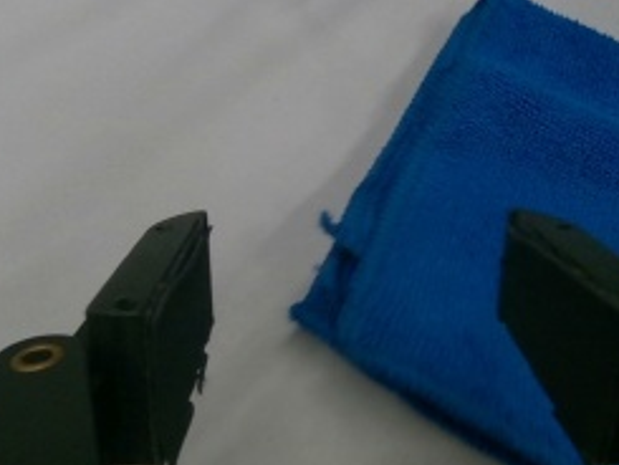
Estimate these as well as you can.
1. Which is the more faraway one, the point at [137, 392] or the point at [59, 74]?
The point at [59, 74]
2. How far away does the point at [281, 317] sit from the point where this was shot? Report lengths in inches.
About 6.3 inches
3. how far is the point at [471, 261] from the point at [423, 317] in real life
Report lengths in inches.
About 1.0 inches
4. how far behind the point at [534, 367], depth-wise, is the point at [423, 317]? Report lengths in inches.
About 2.6 inches
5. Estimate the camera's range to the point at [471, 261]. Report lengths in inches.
About 6.7 inches
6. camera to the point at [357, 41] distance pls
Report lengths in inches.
About 8.4 inches
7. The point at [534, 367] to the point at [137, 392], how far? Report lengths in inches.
About 2.5 inches
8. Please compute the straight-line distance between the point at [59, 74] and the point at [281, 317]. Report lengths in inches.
About 4.6 inches
